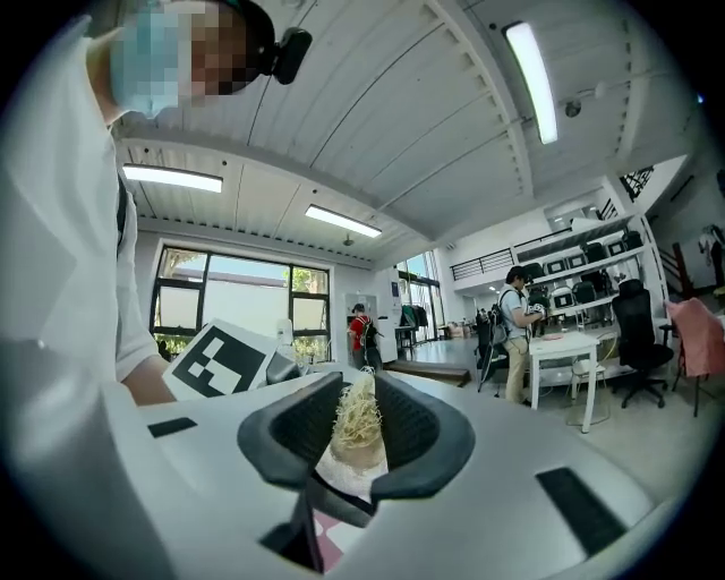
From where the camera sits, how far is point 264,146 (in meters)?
1.34

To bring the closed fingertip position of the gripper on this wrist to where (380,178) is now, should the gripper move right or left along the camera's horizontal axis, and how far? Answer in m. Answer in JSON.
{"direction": "right", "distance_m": 0.255}

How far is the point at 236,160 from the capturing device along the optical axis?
1280mm

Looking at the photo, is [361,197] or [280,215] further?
[280,215]

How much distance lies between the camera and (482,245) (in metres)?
4.49

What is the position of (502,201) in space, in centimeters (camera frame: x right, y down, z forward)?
(240.4, -146.9, 223.4)

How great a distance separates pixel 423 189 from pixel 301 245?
101.53 inches

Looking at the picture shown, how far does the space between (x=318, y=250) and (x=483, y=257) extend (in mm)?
4641

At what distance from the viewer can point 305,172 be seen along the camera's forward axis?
1683 millimetres

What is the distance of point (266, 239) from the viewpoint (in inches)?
120.90

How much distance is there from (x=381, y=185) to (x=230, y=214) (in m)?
2.37

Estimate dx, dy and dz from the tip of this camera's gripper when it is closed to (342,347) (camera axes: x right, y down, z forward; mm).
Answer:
(-371, 1206, 3385)

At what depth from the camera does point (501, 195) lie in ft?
6.92

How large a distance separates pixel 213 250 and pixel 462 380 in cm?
489.0

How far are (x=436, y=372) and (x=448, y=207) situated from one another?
276.5 cm

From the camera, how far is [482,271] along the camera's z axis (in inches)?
174.85

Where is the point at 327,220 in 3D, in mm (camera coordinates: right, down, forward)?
(-436, -900, 2183)

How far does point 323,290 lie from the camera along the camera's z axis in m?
4.16

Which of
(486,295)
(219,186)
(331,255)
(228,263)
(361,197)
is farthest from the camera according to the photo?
(486,295)

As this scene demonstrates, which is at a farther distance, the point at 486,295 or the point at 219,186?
the point at 486,295

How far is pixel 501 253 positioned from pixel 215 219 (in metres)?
6.81

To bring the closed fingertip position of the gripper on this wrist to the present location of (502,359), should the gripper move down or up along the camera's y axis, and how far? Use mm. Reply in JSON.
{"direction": "down", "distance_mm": 952}

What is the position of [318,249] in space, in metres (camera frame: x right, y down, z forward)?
(-0.943, -0.855, 3.766)

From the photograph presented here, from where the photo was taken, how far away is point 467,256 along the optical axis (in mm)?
4707

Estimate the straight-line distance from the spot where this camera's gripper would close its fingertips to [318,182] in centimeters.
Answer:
215.8

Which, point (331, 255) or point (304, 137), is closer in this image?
point (304, 137)

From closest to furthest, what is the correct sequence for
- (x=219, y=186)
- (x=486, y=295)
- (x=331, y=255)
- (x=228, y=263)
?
1. (x=219, y=186)
2. (x=228, y=263)
3. (x=331, y=255)
4. (x=486, y=295)
